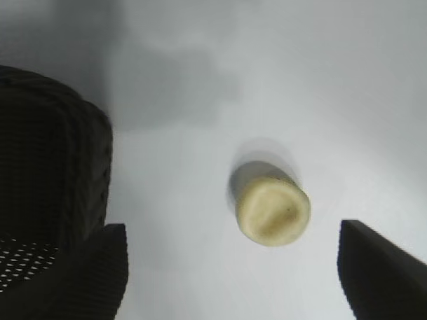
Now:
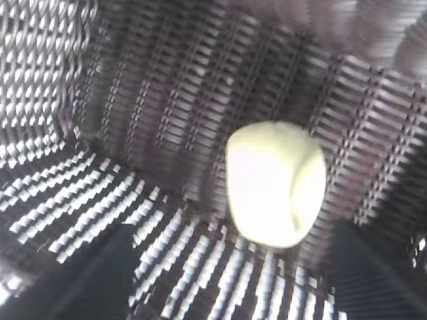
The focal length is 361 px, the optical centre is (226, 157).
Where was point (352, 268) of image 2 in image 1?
on the gripper
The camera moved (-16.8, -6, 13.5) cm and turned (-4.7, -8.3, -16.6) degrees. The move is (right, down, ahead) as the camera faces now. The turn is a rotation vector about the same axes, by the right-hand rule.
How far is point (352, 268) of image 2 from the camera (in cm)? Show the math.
In image 1: it moves with the camera, so can't triangulate
Estimated depth: about 8.8 cm
